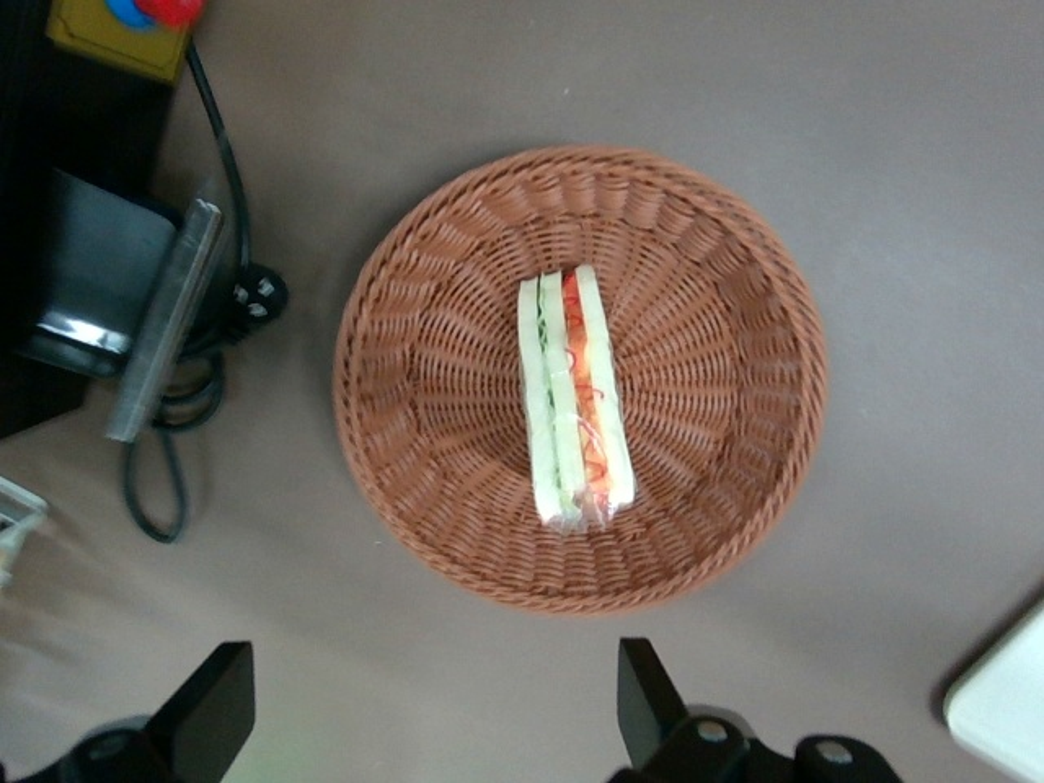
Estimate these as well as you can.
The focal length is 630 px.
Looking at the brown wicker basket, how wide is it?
11.3 inches

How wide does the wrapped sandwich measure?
2.0 inches

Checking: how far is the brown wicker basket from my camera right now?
15.7 inches

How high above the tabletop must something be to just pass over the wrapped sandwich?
5.1 inches

